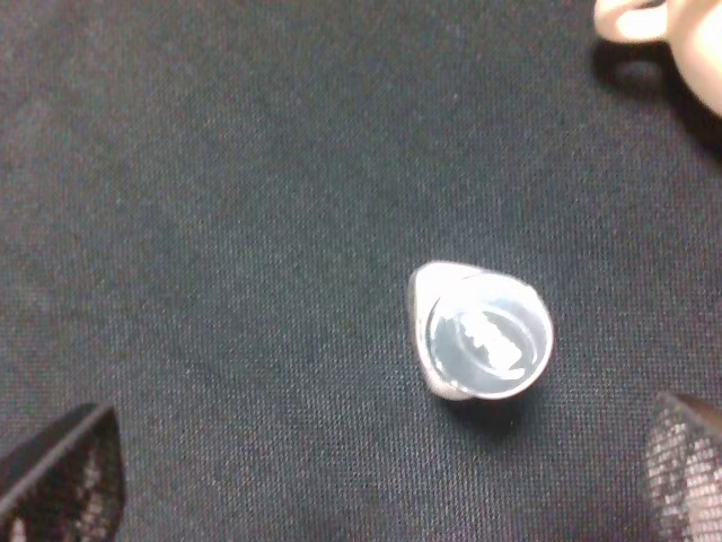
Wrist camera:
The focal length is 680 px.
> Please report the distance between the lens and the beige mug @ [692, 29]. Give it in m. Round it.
0.22
